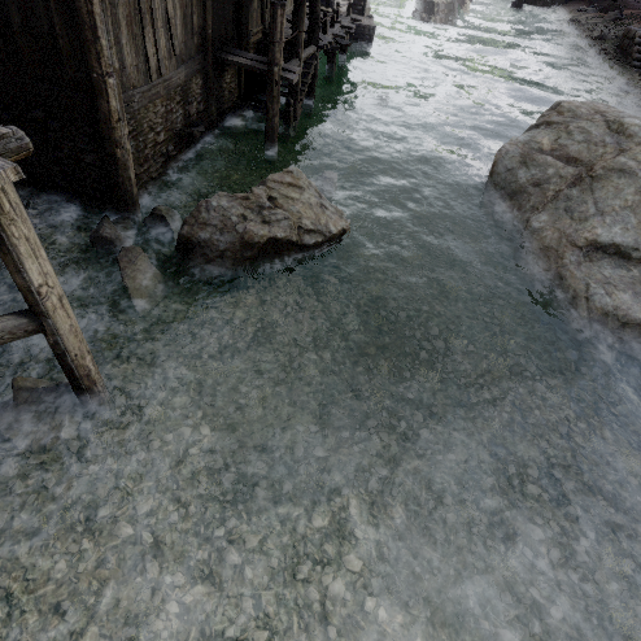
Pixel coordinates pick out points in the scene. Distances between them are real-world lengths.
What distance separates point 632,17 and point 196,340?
45.4m

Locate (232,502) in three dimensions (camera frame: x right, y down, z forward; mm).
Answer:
(-1353, 2746, 6403)

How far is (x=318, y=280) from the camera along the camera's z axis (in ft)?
33.2

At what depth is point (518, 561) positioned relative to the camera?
258 inches

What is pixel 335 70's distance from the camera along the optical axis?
69.8 feet

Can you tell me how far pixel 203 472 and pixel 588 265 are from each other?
31.4 ft

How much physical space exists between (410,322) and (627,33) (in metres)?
32.3

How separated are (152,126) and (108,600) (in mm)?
9797

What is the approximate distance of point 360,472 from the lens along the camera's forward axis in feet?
23.3

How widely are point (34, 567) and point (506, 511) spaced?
22.6 ft

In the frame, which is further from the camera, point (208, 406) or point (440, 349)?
point (440, 349)

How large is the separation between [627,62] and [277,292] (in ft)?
101

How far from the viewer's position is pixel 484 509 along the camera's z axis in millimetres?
7009

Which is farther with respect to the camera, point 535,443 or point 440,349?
point 440,349

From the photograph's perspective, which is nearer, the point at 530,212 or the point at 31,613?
the point at 31,613

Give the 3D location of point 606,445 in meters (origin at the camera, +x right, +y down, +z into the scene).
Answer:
(5.28, 2.29, 8.17)

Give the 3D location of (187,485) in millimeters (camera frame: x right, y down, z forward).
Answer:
(-2066, 2522, 6429)

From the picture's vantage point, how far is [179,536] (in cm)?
596

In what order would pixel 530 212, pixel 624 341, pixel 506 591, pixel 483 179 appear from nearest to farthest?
pixel 506 591, pixel 624 341, pixel 530 212, pixel 483 179

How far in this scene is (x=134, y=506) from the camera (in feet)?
20.0

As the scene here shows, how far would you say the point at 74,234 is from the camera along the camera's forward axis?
30.5 feet

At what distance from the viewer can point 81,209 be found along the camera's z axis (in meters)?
9.85

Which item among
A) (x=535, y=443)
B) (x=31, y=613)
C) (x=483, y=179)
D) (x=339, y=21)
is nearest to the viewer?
(x=31, y=613)
